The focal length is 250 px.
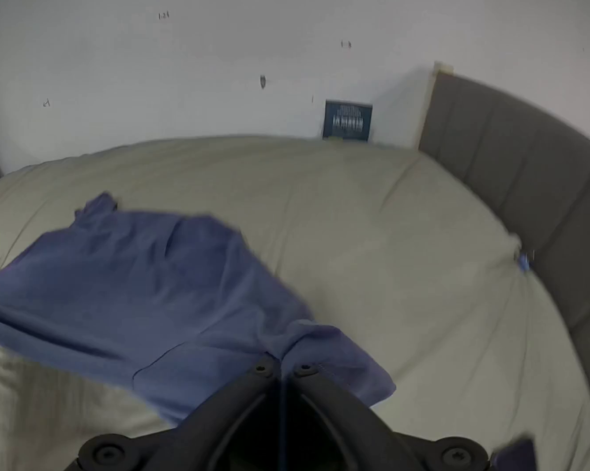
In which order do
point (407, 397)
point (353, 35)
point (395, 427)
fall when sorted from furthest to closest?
point (353, 35) → point (407, 397) → point (395, 427)

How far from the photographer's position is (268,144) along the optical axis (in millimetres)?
723

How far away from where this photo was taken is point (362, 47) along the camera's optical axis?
2.240 ft

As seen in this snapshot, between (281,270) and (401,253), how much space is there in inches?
7.47

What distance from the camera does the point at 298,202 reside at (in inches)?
18.63

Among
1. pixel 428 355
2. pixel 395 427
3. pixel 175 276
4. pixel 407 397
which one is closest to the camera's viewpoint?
pixel 395 427

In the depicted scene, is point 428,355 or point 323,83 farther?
point 323,83

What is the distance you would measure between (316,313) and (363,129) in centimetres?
80.2

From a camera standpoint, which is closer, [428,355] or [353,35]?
[428,355]

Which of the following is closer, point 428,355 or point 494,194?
point 428,355

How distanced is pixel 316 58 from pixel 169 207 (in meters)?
0.679

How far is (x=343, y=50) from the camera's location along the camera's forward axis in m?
0.692

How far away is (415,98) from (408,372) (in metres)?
0.941

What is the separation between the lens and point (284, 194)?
495 millimetres

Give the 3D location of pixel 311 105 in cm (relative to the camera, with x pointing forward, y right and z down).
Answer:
(82.4, 6.2, -46.5)

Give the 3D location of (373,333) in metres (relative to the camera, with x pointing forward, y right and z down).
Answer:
(0.273, 0.094, 0.115)

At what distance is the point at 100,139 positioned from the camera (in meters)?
0.797

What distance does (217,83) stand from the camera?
743 mm

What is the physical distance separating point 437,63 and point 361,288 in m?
0.870

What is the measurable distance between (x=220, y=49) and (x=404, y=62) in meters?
0.638

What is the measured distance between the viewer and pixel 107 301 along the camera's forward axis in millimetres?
255

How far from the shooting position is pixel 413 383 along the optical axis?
225mm

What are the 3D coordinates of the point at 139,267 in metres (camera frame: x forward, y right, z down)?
(0.296, -0.211, 0.042)
